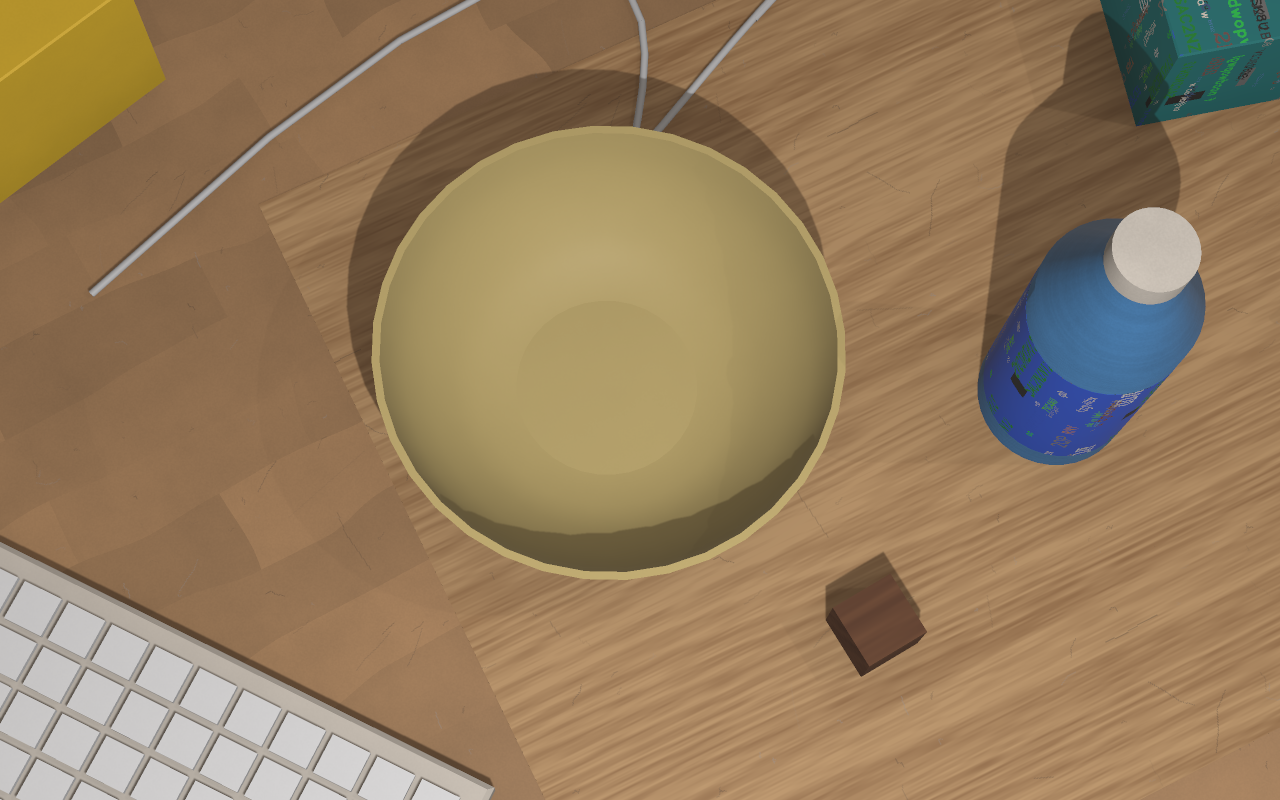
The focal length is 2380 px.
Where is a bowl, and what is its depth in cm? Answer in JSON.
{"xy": [608, 352], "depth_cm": 95.5}
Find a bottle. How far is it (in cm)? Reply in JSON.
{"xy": [1093, 335], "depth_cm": 82.3}
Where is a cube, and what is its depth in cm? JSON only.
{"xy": [875, 625], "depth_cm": 90.6}
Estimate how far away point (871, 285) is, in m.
0.971
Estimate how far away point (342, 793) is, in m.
0.896
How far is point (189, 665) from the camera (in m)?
0.904
